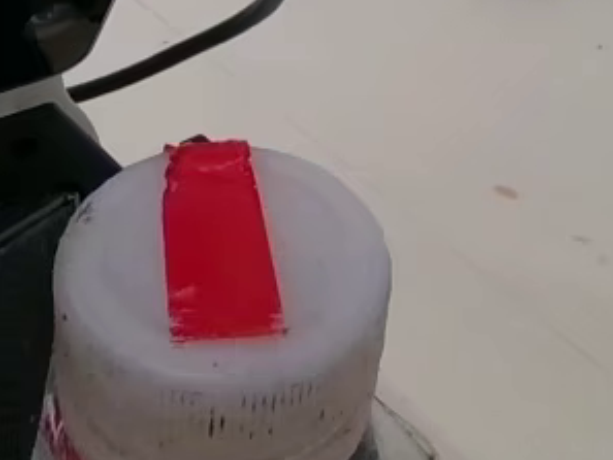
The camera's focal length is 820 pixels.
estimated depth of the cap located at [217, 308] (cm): 8.7
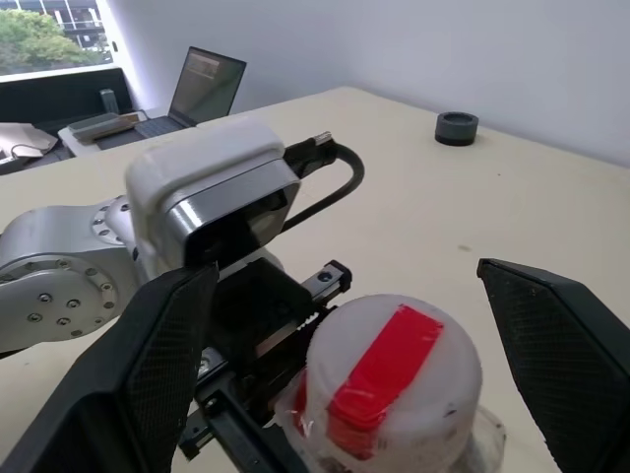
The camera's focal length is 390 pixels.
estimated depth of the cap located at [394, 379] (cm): 8.2
